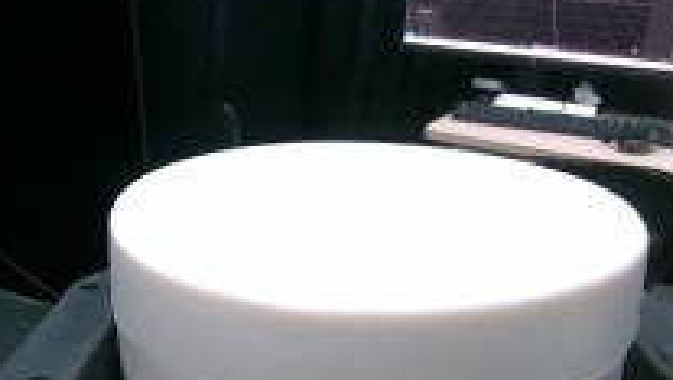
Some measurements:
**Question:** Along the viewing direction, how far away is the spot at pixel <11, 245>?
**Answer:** Close to 144.0 cm.

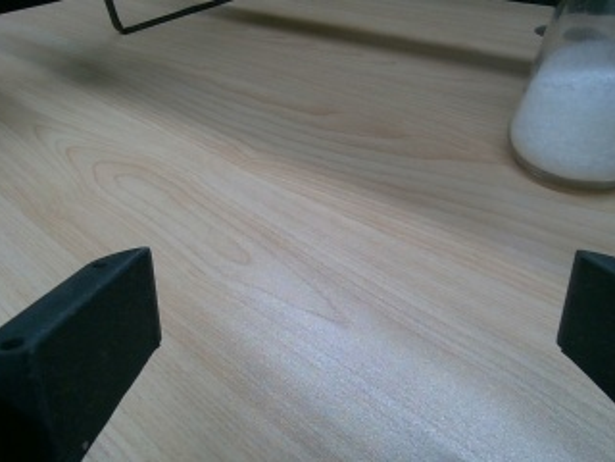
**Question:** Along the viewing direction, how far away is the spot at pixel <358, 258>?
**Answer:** Close to 22.7 cm.

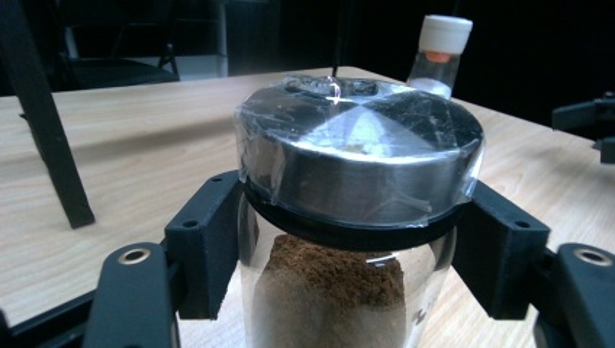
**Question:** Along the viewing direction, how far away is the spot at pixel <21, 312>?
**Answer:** Close to 17.2 cm.

